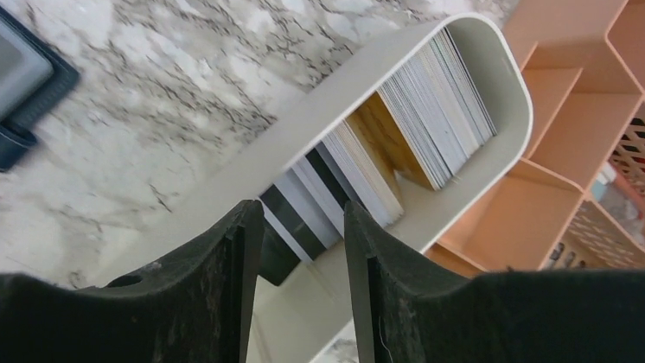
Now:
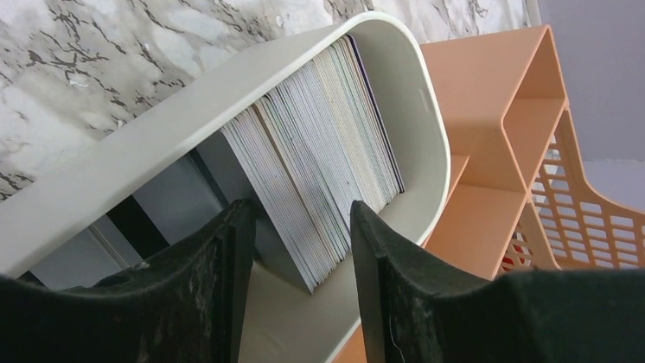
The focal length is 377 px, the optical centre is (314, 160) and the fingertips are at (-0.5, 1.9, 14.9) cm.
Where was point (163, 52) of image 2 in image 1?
[333, 28]
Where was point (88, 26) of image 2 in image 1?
[291, 23]
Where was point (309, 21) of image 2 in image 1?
out of view
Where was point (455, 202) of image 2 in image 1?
[567, 109]
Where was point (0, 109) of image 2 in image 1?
[258, 80]
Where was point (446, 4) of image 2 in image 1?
out of view
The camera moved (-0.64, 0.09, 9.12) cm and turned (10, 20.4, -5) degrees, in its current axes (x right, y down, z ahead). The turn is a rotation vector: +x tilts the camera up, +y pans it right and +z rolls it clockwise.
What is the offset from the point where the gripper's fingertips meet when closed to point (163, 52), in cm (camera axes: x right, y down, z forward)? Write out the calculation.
In image 1: (333, 28)
Lens distortion: small
Without the rotation = (333, 28) rotated by (-10, -20.4, 5) degrees = (206, 91)
Parallax in x = 206 - 163 = 43 px
Pixels from centre = 206 - 314 = -108 px
Depth = (focal length * move right - pixels from centre * move ahead) / parallax = (377 * (-0.64) - (-108) * 9.12) / 43 = (-241.28 - (-984.96)) / 43 = 743.68 / 43 = 17.3 cm
Right of the camera = (x - centre x) * depth / focal length = (163 - 314) * 17.3 / 377 = -6.9 cm
Down from the camera = (y - centre y) * depth / focal length = (52 - 160) * 17.3 / 377 = -5.0 cm
From the fingertips = (right, down, depth) - fingertips = (-6.9, -5.0, 17.3) - (-0.5, 1.9, 14.9) = (-6.4, -6.9, 2.4) cm
Between the fingers? no
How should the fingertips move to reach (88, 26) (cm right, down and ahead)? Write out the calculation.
In image 1: (291, 23)
Lens distortion: small
Without the rotation = (291, 23) rotated by (-10, -20.4, 5) degrees = (162, 79)
Parallax in x = 162 - 88 = 74 px
Pixels from centre = 162 - 314 = -152 px
Depth = (focal length * move right - pixels from centre * move ahead) / parallax = (377 * (-0.64) - (-152) * 9.12) / 74 = (-241.28 - (-1386.24)) / 74 = 1144.96 / 74 = 15.5 cm
Right of the camera = (x - centre x) * depth / focal length = (88 - 314) * 15.5 / 377 = -9.3 cm
Down from the camera = (y - centre y) * depth / focal length = (26 - 160) * 15.5 / 377 = -5.5 cm
From the fingertips = (right, down, depth) - fingertips = (-9.3, -5.5, 15.5) - (-0.5, 1.9, 14.9) = (-8.8, -7.4, 0.6) cm
Between the fingers? no
